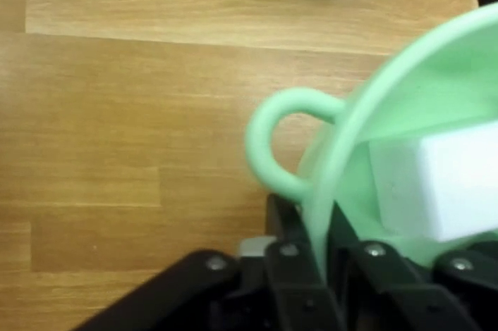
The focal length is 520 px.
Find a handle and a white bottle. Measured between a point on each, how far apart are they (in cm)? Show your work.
Handle: at (298, 100), depth ≈ 16.2 cm
White bottle: at (480, 177), depth ≈ 17.1 cm
Gap in the image plane ≈ 6.6 cm
Depth gap = 17.1 − 16.2 = 0.9 cm
Distance = √(gap in the image plane² + depth gap²) = √(6.6² + 0.9²) = 6.7 cm
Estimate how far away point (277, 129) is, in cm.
25.5
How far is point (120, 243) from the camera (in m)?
0.22
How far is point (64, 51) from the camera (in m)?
0.24
